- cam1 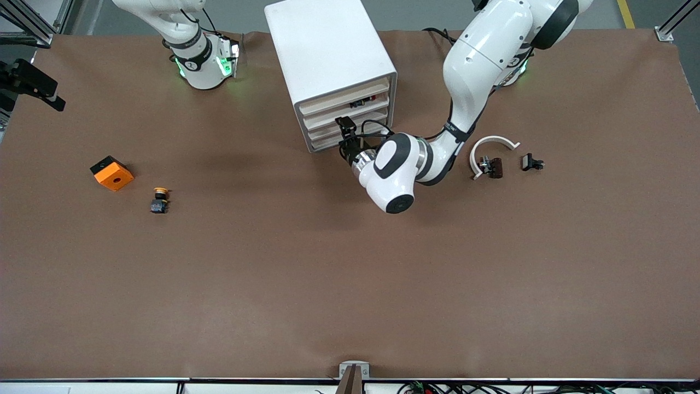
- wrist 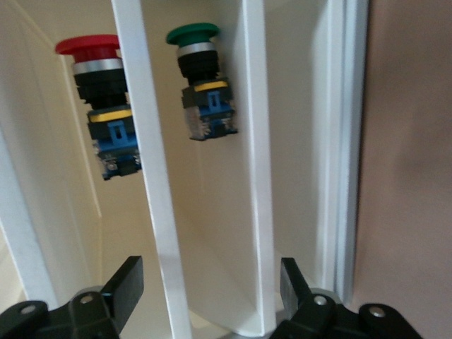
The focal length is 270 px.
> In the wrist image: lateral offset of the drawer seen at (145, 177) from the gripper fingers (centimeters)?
Left 3.3 cm.
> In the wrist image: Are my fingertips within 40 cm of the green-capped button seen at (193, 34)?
Yes.
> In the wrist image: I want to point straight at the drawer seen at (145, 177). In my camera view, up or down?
Up.
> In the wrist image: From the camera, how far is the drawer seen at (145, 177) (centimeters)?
14.2 cm.
